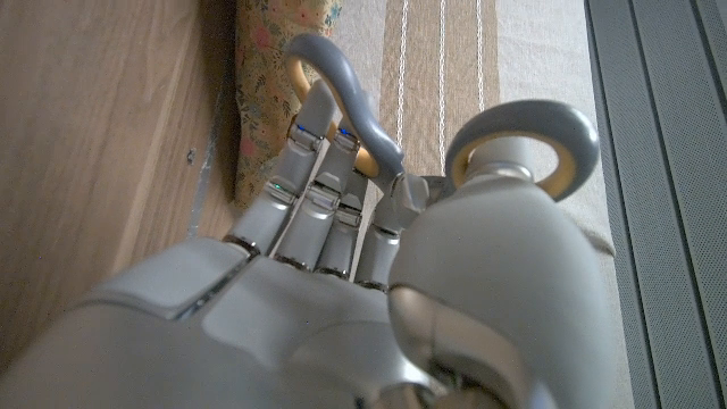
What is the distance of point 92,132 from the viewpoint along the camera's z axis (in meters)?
0.165

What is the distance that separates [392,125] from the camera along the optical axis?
629 millimetres

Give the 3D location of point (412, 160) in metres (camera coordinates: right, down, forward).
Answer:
(0.108, -0.118, 0.613)

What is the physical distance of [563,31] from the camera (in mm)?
740

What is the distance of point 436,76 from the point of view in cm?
67.1

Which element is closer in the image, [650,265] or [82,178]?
[82,178]

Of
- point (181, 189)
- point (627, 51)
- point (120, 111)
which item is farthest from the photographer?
point (627, 51)

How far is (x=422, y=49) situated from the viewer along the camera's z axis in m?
0.685

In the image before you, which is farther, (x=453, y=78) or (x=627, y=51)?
(x=627, y=51)

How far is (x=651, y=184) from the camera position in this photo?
111.8cm

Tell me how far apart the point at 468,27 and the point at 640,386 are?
1460mm

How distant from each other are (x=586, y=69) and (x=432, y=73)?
17.98 inches

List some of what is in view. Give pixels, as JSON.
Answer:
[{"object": "scissors", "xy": [523, 143]}]

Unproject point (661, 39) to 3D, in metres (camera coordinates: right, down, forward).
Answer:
(1.361, -0.746, 1.174)

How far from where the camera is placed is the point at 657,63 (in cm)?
117.3

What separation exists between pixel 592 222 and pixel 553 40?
496 millimetres

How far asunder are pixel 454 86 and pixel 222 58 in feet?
1.840

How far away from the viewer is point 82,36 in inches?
6.08
